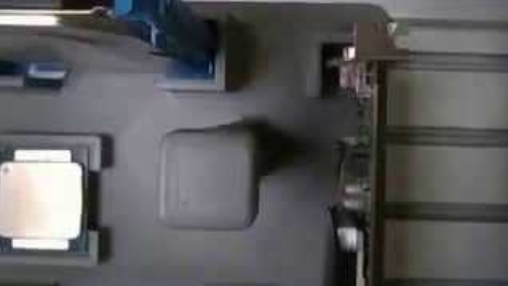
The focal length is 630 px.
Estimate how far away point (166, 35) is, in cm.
20.6
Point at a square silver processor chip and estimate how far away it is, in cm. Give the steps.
Location: (39, 192)
Opposite edges: (39, 162), (39, 240)
Size in the image = 240 - 162 = 78 px
Physical size ~ 3.9 cm
Distance from the camera = focal length * physical size / size in the image = 630 * 3.9 / 78 = 31.5 cm
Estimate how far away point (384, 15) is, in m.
0.33
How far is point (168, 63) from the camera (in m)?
0.27
